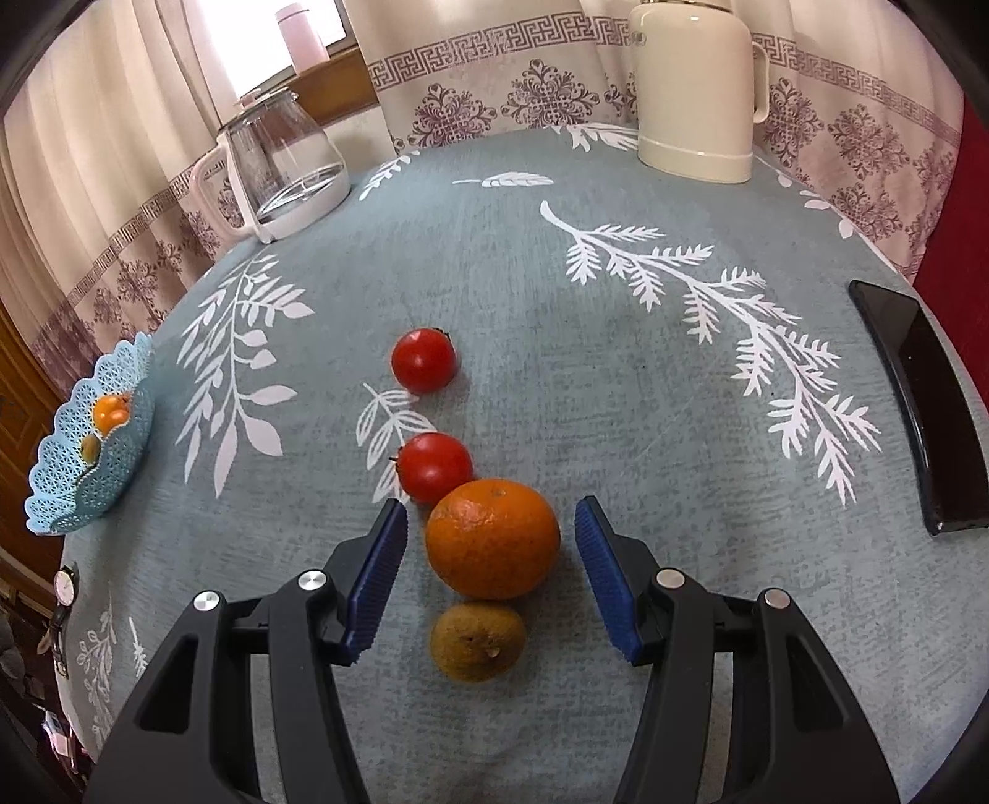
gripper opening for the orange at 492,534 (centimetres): 3.9
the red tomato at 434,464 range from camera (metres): 0.130
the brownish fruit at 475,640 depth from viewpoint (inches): 3.5
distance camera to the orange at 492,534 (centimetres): 9.8
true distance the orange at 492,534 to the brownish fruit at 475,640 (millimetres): 30
